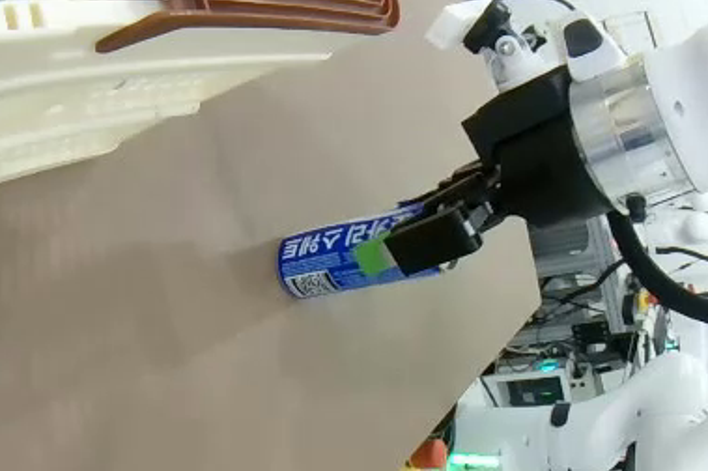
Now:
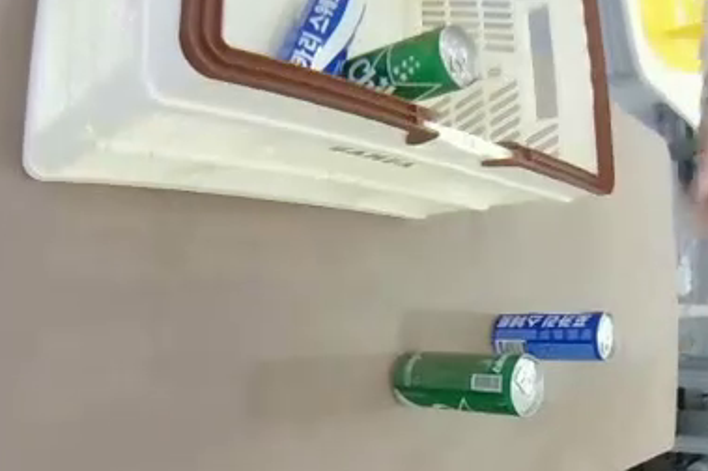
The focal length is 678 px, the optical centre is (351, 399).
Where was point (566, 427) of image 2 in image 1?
[415, 341]
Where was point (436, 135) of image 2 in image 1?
out of view
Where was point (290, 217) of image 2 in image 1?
out of view
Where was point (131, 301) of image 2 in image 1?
out of view
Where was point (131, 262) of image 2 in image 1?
out of view
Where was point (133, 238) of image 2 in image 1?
out of view
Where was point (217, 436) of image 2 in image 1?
out of view
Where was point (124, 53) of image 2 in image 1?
out of view
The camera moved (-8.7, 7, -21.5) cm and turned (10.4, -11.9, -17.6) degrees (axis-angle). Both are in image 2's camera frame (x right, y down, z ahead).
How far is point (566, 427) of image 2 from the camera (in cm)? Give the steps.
Match in image 1: (415, 341)
Lens distortion: too large to triangulate
Depth ≈ 87.7 cm
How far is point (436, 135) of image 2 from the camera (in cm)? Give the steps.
Match in image 1: out of view, so can't triangulate
Depth ≈ 34.1 cm
